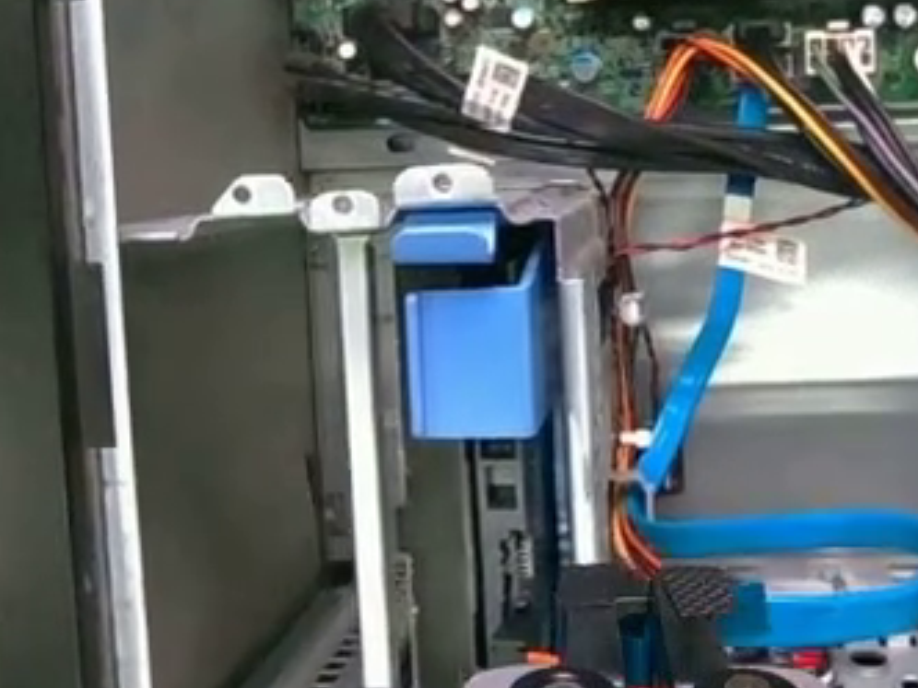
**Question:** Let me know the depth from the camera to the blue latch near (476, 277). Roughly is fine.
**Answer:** approx. 0.20 metres

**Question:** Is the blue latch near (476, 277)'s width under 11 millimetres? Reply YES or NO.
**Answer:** NO

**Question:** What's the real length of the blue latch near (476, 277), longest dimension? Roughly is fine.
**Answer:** approx. 0.04 metres

